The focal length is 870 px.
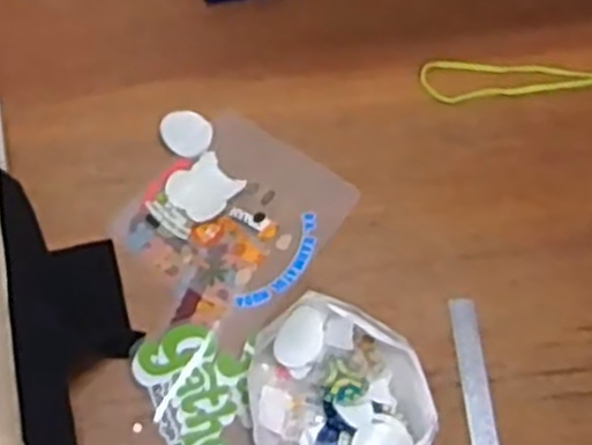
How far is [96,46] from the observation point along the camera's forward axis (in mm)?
1066

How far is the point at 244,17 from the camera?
111.3cm

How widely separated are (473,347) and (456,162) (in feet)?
0.745

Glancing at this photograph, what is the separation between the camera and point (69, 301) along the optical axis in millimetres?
845

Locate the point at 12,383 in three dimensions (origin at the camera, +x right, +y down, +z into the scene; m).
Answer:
(-0.235, 0.133, 0.692)

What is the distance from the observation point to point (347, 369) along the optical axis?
2.850 feet

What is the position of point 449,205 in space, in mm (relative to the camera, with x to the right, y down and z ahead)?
(165, -18, 1019)

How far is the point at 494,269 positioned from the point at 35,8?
64.2 centimetres

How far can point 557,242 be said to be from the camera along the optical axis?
1.000 m

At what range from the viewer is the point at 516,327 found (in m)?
0.941

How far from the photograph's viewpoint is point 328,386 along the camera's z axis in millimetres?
862

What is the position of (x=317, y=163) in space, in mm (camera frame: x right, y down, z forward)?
(21, -67, 1017)

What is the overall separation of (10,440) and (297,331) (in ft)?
1.075

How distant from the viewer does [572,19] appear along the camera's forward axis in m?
1.167

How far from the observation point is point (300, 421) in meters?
0.852

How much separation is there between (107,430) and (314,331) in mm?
229
